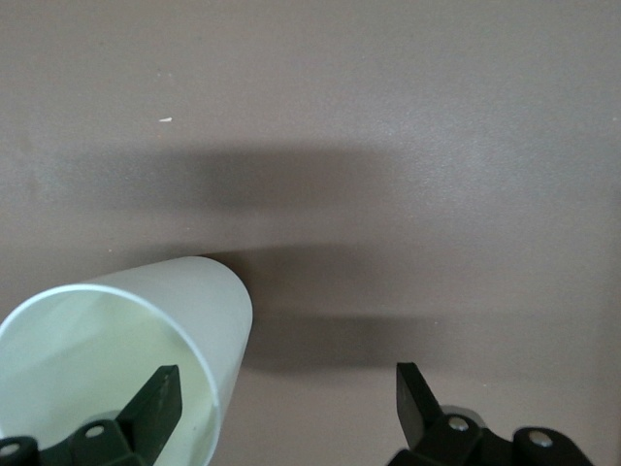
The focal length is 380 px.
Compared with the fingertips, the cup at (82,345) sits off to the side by 8.3 cm to the left.
